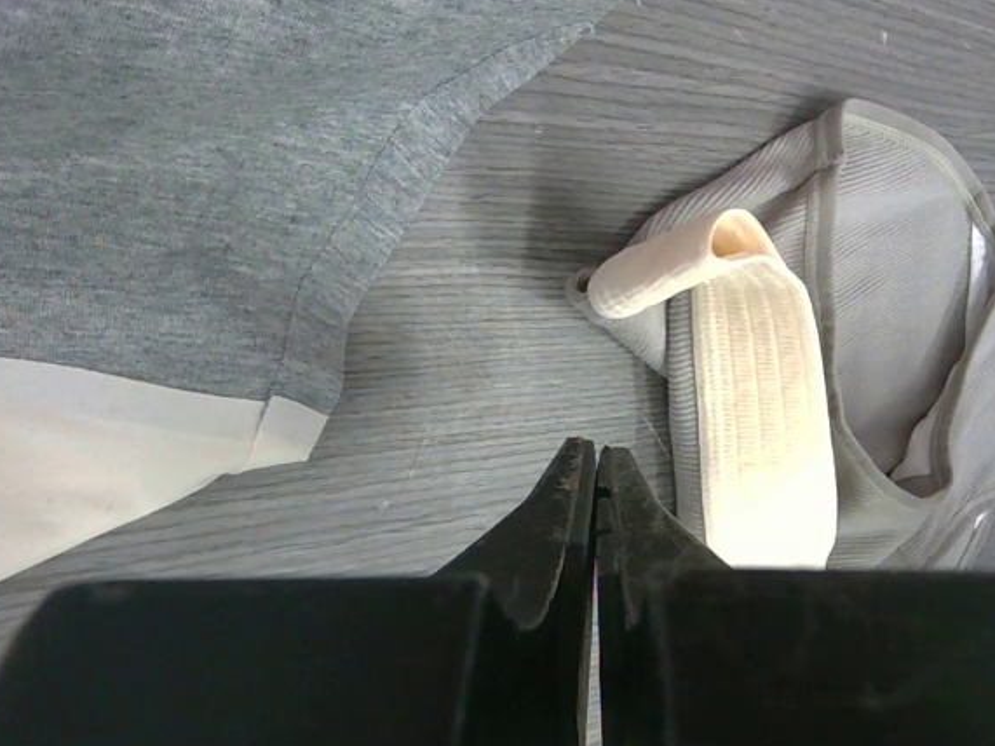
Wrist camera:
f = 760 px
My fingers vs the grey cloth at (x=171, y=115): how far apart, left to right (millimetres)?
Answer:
71 mm left
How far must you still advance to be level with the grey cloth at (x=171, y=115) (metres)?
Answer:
0.031 m
